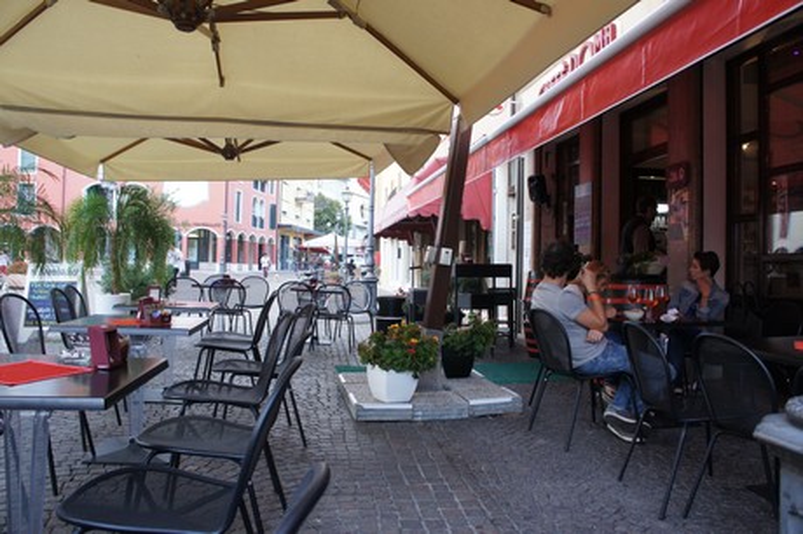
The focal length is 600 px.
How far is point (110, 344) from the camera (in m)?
2.018
